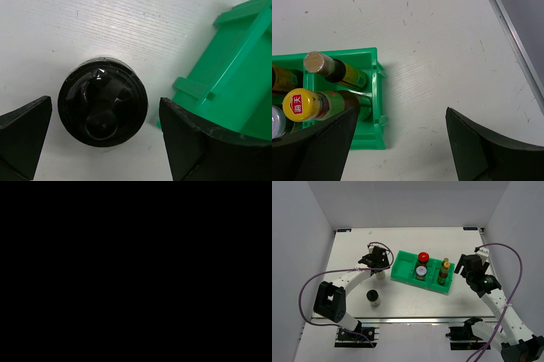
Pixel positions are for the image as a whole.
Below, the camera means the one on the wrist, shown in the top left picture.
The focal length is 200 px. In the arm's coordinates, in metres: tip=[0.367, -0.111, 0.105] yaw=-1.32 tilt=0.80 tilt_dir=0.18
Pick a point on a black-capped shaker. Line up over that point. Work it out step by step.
Black-capped shaker: at (102, 106)
Going straight down, the gripper lands at: (104, 100)
Error right in the image ≈ -0.001 m
Error up in the image ≈ 0.004 m
Image right, in the arm's axes = (cos(yaw), sin(yaw)) = (cos(-1.32), sin(-1.32)) = (0.248, -0.969)
Image up, in the arm's axes = (-sin(yaw), cos(yaw)) = (0.969, 0.248)
Move = error right × image right + error up × image up = -0.001 × (0.248, -0.969) + 0.004 × (0.969, 0.248) = (0.004, 0.002) m
Goal = tip + move = (0.367, -0.111) + (0.004, 0.002) = (0.371, -0.109) m
Length of the move = √(0.004² + 0.002²) = 0.004 m
Lined up to begin with (within 0.02 m)? 0.004 < 0.02, so yes
